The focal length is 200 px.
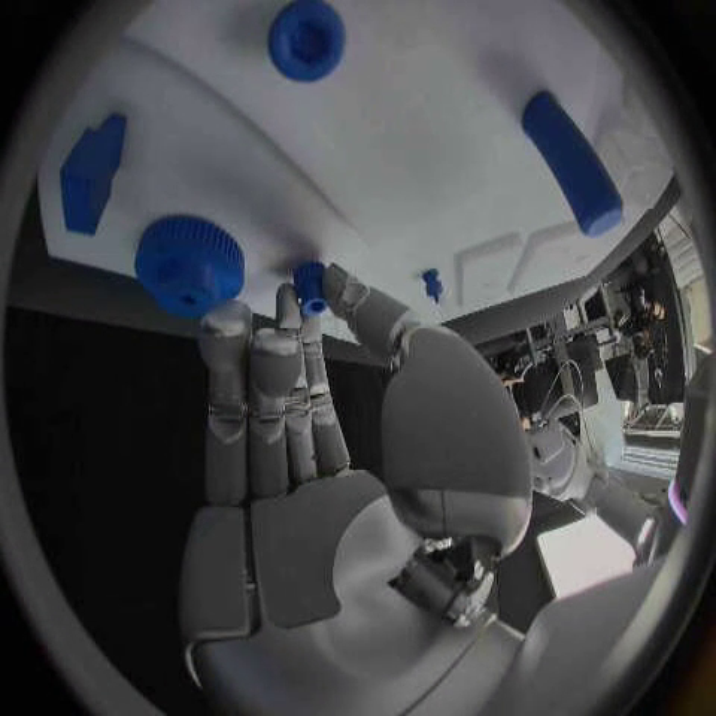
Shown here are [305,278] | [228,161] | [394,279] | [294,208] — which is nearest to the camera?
[228,161]

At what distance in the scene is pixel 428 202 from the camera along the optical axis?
0.264ft

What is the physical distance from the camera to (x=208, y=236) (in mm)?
71

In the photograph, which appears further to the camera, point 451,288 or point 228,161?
point 451,288

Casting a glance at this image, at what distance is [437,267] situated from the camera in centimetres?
14.8

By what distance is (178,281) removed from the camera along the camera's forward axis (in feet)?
0.226

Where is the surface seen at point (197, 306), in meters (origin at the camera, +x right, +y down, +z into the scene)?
(-0.085, -0.023, 0.090)

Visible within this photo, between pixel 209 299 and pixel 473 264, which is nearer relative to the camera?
pixel 209 299

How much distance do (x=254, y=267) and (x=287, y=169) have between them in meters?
0.062

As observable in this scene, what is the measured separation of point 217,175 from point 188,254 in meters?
0.032

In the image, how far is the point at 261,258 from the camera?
0.106 m

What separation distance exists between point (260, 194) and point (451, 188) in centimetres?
8.4

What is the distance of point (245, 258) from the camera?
0.103 metres

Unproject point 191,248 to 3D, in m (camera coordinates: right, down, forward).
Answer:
(-0.071, -0.039, 0.067)

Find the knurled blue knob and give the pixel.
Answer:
(191, 264)

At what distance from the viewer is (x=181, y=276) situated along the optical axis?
6.9 centimetres

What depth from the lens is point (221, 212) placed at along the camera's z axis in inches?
2.75
